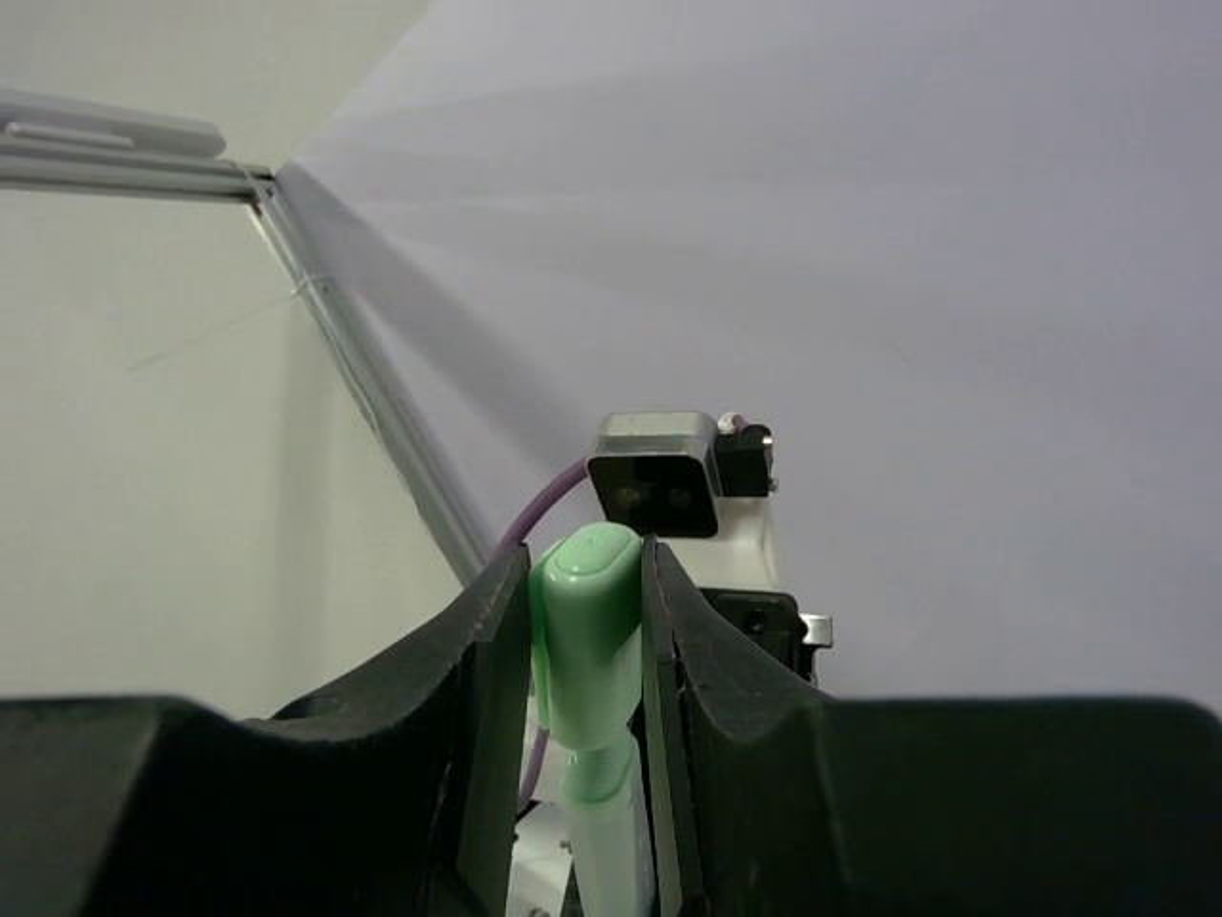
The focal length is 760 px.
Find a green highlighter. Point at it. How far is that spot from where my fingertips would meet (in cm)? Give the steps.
Where the fingertips would meet: at (588, 562), depth ≈ 14.9 cm
Green highlighter: at (587, 581), depth ≈ 13.1 cm
Ahead = object depth - fingertip depth = 13.1 - 14.9 = -1.8 cm
Right of the fingertips ≈ 0.0 cm
Down from the fingertips ≈ 0.1 cm
Distance = √(ahead² + right² + down²) = √((-1.8)² + 0.0² + 0.1²) = 1.8 cm
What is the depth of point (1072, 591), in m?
0.567
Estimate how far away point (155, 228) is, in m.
0.820
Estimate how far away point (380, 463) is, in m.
0.784
